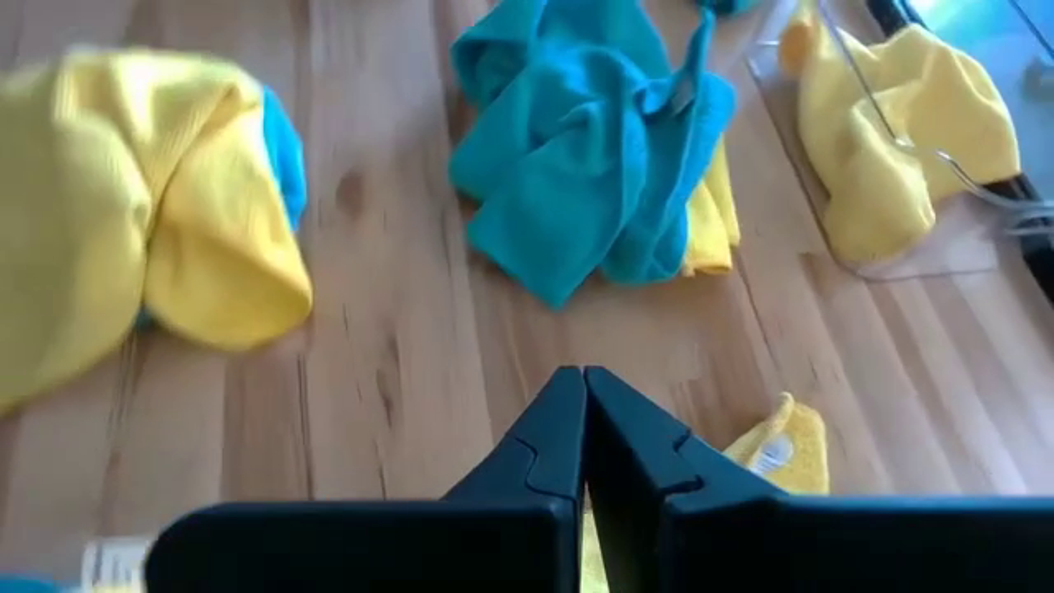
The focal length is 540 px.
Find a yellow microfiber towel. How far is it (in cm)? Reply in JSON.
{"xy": [781, 450], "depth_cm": 28.5}
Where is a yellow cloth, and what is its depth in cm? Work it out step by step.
Pixel: (939, 98)
Edge pixels: (802, 140), (995, 89)
Apparent span = sqrt((995 - 802)**2 + (140 - 89)**2) = 200 px
Real span ~ 14.2 cm
Depth = focal length * real span / apparent span = 540 * 14.2 / 200 = 38.3 cm
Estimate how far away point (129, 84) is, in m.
0.252
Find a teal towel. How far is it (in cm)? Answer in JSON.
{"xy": [583, 154], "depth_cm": 29.7}
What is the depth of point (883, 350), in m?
0.343
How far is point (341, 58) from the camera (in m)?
0.376
